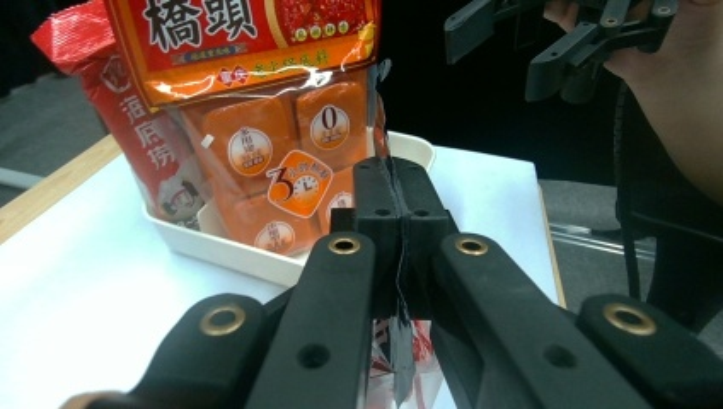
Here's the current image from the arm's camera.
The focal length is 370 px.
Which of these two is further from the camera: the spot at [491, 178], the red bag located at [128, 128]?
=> the spot at [491, 178]
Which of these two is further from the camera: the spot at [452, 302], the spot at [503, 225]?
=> the spot at [503, 225]
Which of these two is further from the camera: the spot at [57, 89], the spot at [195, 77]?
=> the spot at [57, 89]
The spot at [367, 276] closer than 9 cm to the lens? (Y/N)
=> Y
